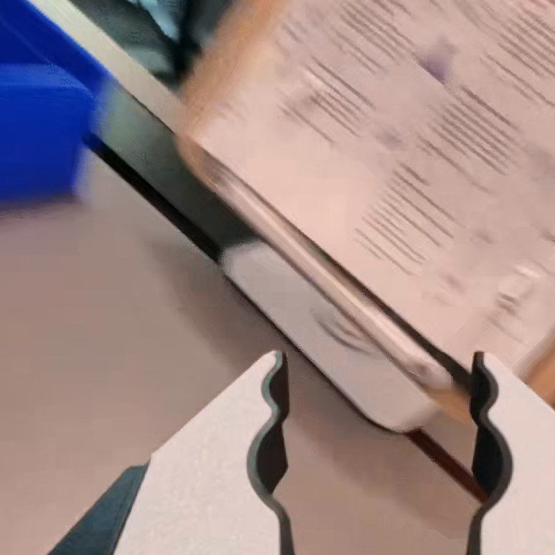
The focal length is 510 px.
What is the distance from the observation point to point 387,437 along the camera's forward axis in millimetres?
401

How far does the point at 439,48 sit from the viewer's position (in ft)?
1.18

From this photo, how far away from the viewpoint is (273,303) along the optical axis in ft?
1.58

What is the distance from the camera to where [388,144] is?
14.37 inches

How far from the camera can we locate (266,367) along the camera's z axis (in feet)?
0.40

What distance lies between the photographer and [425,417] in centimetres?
43.3

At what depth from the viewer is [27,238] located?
0.44 metres

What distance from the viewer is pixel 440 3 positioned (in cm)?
36.4
